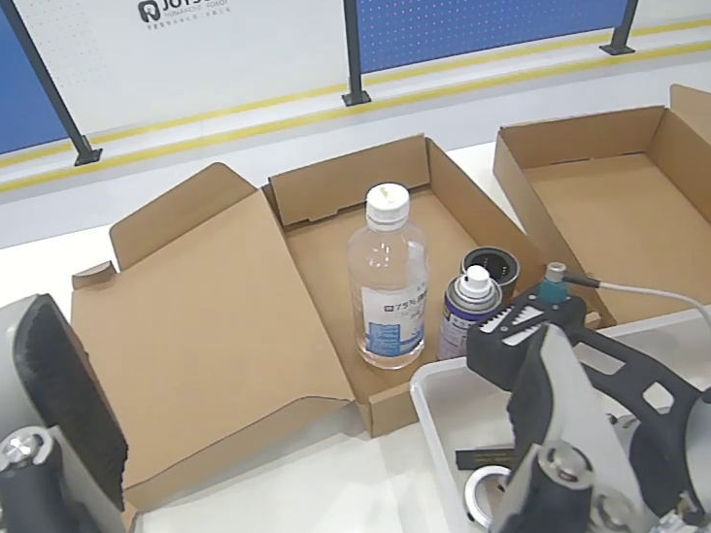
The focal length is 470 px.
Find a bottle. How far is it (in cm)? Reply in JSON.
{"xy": [388, 261], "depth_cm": 35.2}
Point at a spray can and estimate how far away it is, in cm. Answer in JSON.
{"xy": [474, 293], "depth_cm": 36.2}
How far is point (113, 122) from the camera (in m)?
2.422
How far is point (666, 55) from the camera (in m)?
2.287
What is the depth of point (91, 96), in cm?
231.0
